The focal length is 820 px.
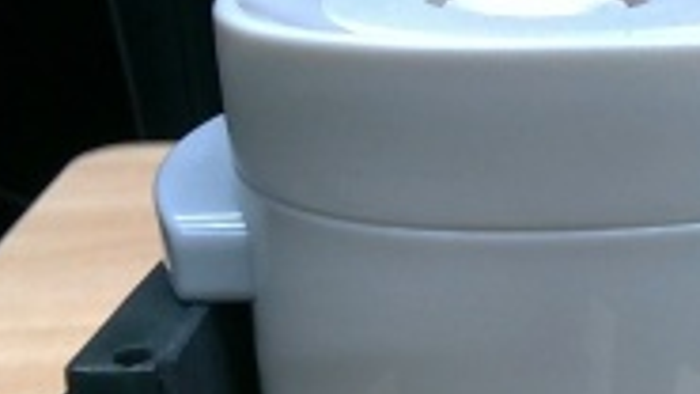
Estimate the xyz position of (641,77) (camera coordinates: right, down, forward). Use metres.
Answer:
(0.021, -0.009, 0.059)

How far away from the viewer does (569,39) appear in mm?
59

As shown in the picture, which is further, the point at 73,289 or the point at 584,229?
the point at 73,289

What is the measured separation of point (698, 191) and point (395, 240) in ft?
0.08

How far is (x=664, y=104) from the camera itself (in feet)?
0.20

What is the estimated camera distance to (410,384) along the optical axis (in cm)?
7.0

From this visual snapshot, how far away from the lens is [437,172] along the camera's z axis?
6.3 cm

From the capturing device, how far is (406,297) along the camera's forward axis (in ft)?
0.22

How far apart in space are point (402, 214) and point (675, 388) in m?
0.03

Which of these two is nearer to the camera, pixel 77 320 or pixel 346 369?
pixel 346 369

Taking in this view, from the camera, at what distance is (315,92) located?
65 mm

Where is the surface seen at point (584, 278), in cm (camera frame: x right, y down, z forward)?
(1.9, 0.6, 6.4)

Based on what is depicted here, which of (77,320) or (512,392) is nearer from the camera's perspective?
(512,392)

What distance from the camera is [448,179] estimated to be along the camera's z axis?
6.3 centimetres

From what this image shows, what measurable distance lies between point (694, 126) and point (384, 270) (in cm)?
2.7

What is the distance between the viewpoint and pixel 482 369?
0.221 feet

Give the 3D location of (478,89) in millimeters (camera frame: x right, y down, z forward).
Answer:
(10, -8, 60)

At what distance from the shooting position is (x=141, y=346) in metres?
0.07

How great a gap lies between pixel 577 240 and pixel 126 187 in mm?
366
